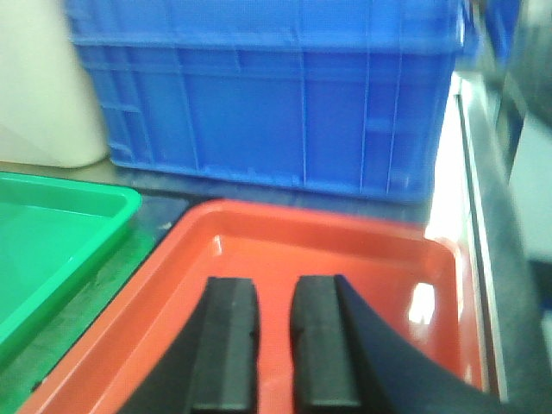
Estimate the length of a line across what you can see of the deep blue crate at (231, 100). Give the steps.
Physical size ≈ 38.9 cm
Endpoints: (100, 100), (446, 100)
Apparent size = 446 − 100 = 346 px
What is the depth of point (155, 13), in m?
0.43
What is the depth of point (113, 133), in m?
0.54
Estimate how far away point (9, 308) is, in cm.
36.3
